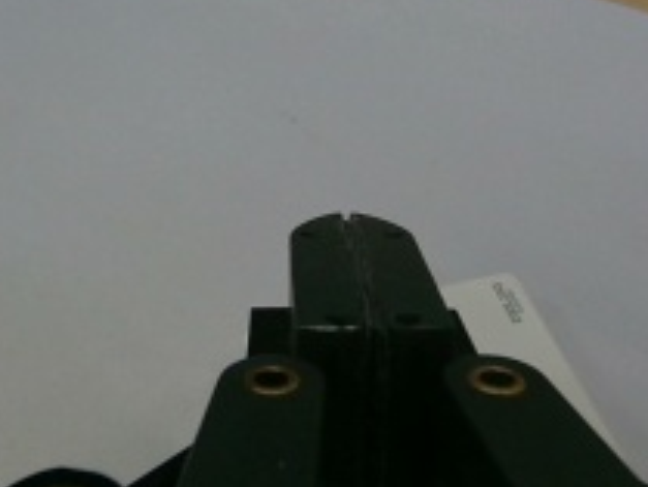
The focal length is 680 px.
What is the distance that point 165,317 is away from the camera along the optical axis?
9.00 inches

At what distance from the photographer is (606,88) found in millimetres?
306

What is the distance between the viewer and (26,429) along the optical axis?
20.2 centimetres

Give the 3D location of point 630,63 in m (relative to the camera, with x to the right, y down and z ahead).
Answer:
(0.142, -0.084, 0.319)

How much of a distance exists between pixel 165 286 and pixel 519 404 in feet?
0.61

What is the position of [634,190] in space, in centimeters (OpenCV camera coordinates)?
(11.8, -2.0, 26.3)

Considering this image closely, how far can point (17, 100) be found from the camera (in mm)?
317

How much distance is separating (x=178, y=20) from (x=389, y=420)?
329mm

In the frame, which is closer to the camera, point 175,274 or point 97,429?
point 97,429

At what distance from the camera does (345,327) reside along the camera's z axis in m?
0.08

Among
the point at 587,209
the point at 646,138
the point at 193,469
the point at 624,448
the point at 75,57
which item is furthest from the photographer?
the point at 75,57

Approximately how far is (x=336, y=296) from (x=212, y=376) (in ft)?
0.46

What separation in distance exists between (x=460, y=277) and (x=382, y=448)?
0.537 feet

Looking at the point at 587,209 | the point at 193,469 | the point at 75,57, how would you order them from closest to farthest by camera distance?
the point at 193,469 < the point at 587,209 < the point at 75,57

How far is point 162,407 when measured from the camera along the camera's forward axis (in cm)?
20.6

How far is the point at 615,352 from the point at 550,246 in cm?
4.5

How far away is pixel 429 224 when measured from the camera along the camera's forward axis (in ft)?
0.83

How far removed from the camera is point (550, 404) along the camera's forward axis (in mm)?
68

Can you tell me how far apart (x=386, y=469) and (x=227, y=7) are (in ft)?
1.09

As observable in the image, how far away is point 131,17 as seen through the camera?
36.5 cm

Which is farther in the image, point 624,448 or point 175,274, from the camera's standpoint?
point 175,274

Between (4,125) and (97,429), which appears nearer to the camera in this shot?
(97,429)

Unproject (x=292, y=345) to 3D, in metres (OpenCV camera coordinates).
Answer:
(-0.004, 0.012, 0.080)
